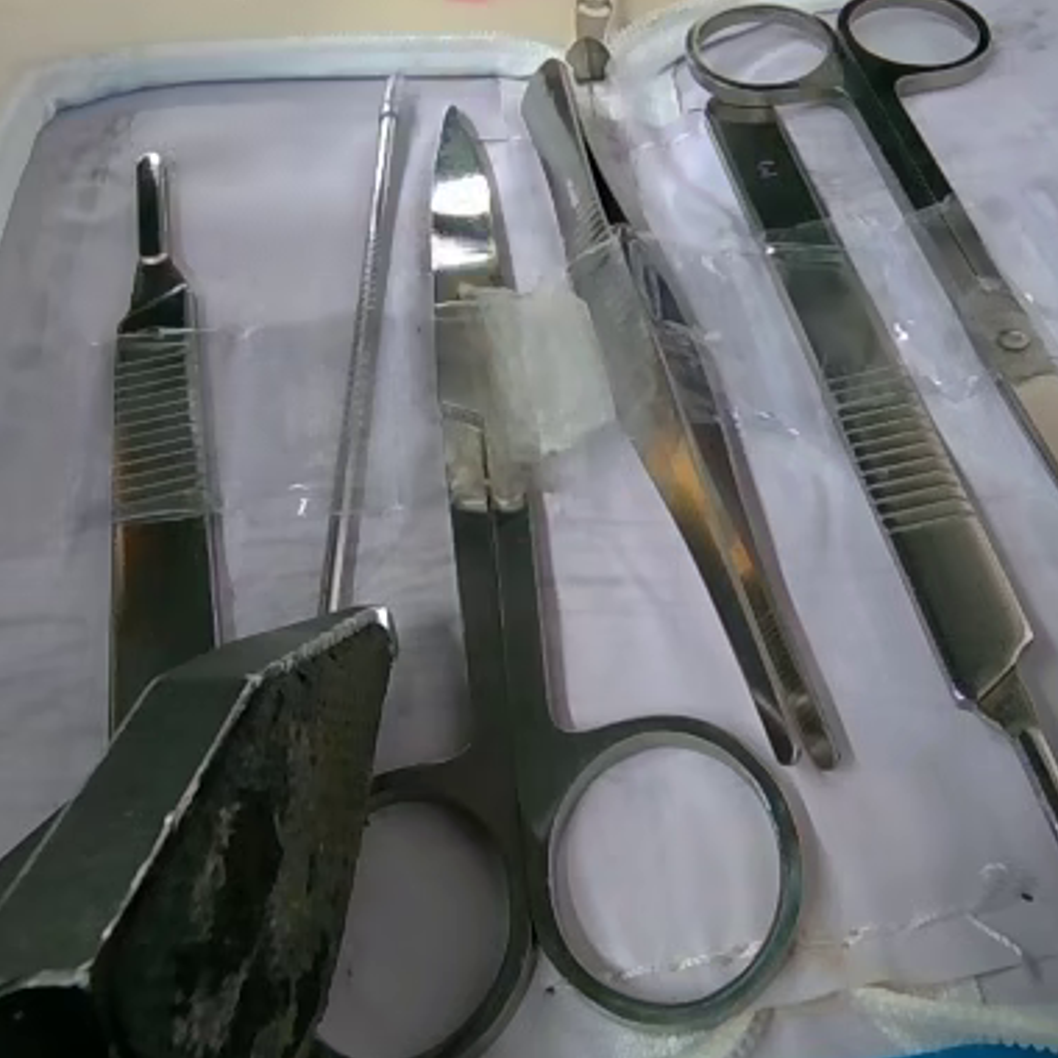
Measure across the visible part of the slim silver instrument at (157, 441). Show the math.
Actual size ≈ 1.1 cm
Opposite edges: (112, 441), (204, 441)
Apparent size = 204 − 112 = 92 px
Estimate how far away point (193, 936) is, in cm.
6.0
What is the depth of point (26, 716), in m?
0.10
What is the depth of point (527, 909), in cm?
9.4
